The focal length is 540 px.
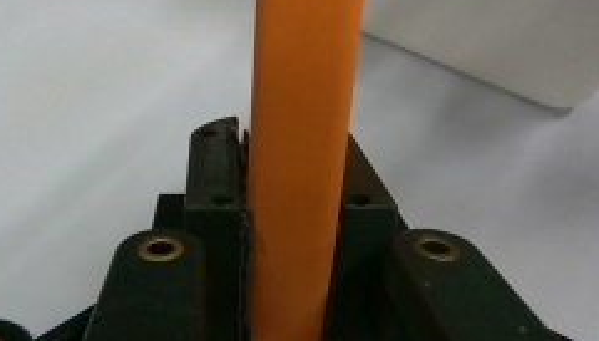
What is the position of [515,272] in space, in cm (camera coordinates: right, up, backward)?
(8.8, -4.2, -24.2)

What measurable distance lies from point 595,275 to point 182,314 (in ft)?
0.76

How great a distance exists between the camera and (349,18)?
0.07m

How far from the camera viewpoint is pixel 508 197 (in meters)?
0.27

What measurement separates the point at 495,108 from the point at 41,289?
241mm

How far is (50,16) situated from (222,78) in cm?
12.4

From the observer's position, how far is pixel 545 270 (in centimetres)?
24.5

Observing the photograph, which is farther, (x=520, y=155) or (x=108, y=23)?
(x=108, y=23)

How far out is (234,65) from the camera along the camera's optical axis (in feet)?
1.00

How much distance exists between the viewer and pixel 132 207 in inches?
9.42

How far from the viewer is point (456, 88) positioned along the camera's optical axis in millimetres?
308

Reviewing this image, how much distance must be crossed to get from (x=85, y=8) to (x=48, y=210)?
6.05 inches

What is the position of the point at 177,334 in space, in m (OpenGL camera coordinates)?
(-0.013, -0.018, -0.058)

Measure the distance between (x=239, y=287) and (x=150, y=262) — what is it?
0.055ft

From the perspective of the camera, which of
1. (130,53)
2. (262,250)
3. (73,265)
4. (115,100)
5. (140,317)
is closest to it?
(140,317)

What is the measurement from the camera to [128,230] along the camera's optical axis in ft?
0.76

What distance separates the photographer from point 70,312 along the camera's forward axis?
207mm

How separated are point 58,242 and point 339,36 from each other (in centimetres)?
19.6

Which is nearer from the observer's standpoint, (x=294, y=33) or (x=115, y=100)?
(x=294, y=33)

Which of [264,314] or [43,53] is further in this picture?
[43,53]

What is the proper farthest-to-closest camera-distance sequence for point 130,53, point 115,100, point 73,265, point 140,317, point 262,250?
1. point 130,53
2. point 115,100
3. point 73,265
4. point 262,250
5. point 140,317

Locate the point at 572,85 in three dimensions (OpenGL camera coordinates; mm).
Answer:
(131, 42, -284)

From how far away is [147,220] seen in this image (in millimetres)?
236
